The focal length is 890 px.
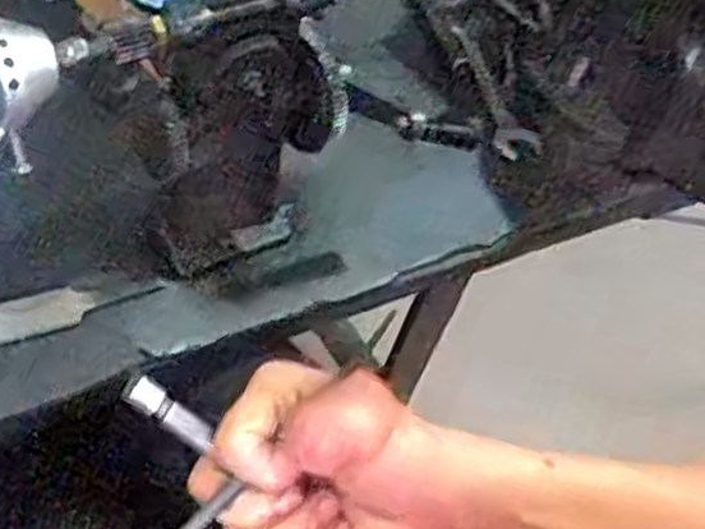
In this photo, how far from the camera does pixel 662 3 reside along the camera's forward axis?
639mm

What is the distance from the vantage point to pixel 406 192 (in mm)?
626

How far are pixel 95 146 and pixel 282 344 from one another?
0.168 m

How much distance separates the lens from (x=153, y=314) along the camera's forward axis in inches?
20.52

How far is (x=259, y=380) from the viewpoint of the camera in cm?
37.8

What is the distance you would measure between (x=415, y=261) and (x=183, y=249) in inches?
6.18

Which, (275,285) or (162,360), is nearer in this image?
(162,360)

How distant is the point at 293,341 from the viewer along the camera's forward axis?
1.854 feet

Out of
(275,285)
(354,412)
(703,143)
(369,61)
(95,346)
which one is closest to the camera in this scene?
(354,412)

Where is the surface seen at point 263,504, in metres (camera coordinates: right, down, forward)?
(-0.037, 0.093, 0.361)

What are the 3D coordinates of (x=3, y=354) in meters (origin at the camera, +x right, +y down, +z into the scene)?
(-0.195, 0.053, 0.478)

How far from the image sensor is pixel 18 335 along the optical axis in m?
0.483

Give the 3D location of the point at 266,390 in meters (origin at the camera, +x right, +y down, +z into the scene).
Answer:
(-0.037, 0.051, 0.374)

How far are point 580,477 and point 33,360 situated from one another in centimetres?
27.7

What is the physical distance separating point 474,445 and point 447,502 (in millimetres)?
29

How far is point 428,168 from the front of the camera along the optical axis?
63.7 cm

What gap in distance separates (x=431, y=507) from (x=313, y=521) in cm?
4.5

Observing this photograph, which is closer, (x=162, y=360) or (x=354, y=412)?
(x=354, y=412)

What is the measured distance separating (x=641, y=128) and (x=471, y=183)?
5.02 inches

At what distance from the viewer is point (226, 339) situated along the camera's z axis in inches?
21.13

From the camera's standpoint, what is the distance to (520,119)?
0.714 metres

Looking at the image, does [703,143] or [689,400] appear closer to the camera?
[703,143]

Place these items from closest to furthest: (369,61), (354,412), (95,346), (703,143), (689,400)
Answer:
1. (354,412)
2. (95,346)
3. (703,143)
4. (369,61)
5. (689,400)
